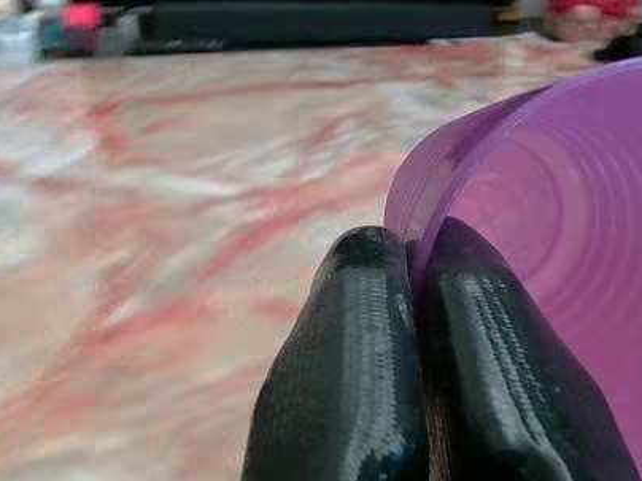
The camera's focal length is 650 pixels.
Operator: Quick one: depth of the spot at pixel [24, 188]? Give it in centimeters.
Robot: About 49.4cm
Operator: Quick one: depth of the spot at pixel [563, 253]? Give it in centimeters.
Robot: About 16.5cm
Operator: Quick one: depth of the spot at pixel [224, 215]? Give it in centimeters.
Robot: About 46.1cm
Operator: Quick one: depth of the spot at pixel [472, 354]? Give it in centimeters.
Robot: About 6.5cm
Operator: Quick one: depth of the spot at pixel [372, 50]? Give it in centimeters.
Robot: About 86.4cm
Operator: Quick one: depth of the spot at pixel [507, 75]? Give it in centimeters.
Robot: About 79.1cm
